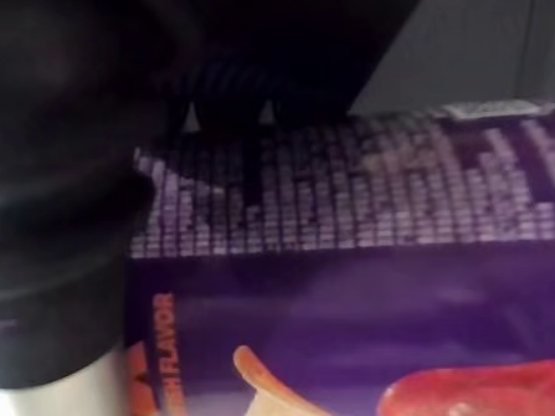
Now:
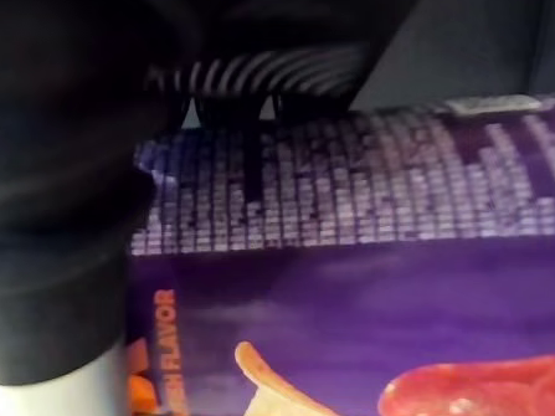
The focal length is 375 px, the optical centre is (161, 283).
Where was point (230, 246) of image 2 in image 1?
moved
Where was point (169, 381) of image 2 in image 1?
moved
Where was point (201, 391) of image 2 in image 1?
moved
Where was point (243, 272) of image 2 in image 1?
moved
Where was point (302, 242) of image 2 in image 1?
moved
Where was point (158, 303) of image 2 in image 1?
moved
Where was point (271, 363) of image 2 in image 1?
moved
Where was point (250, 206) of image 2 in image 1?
moved
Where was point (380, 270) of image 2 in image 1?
moved
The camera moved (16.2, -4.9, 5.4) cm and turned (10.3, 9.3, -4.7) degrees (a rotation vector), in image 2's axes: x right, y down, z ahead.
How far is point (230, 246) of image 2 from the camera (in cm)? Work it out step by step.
Same point in image 1: it moved, so can't triangulate
Depth ≈ 7.1 cm
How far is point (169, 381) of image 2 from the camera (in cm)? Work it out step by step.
Same point in image 1: it moved, so can't triangulate
Depth ≈ 8.1 cm
